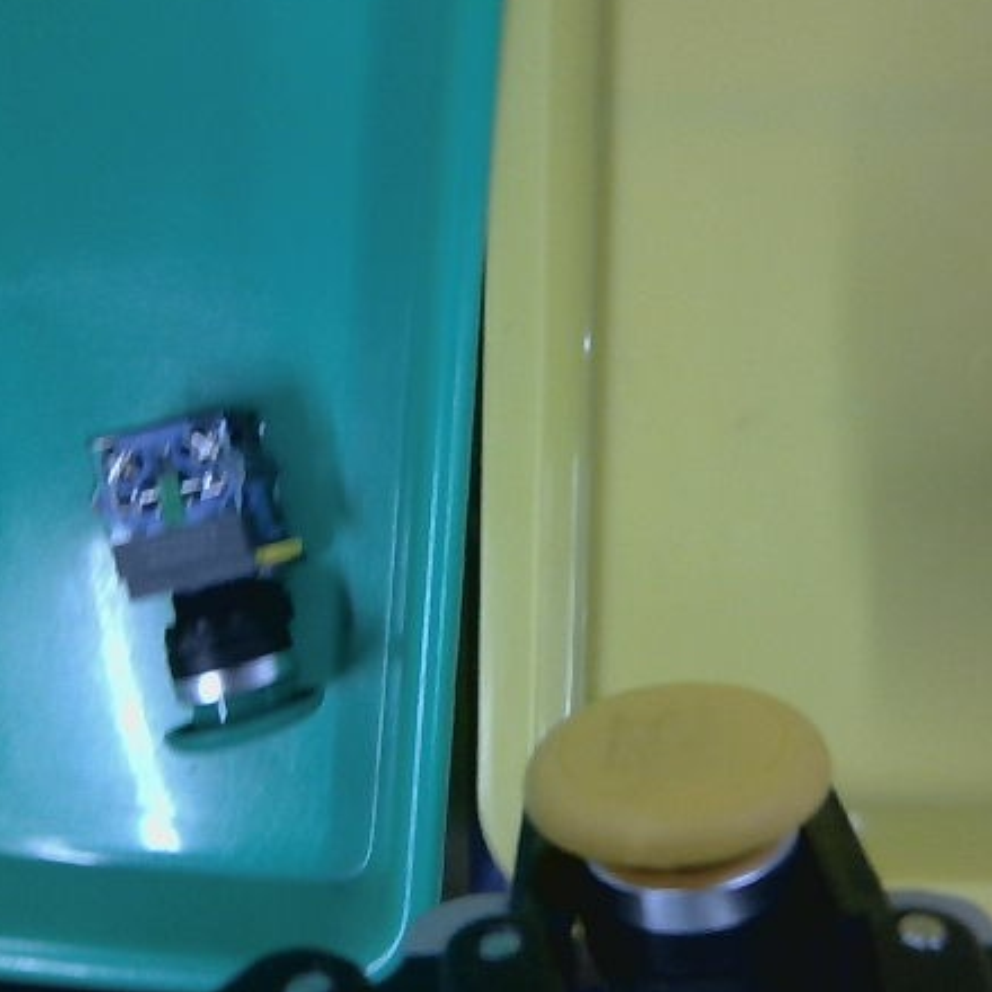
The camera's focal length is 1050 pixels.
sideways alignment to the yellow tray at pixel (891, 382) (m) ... right by 0.063
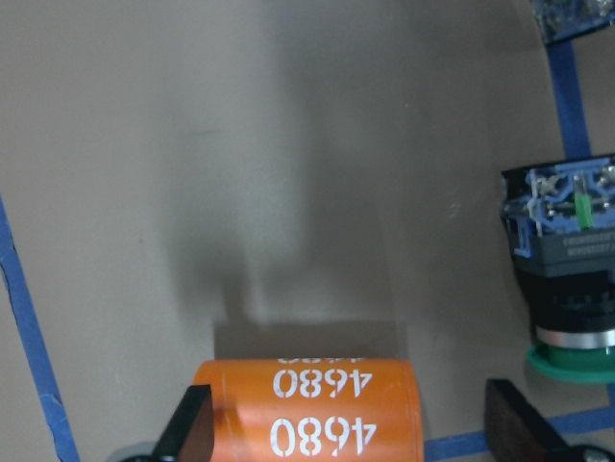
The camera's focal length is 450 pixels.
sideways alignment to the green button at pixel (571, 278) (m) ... right by 0.079
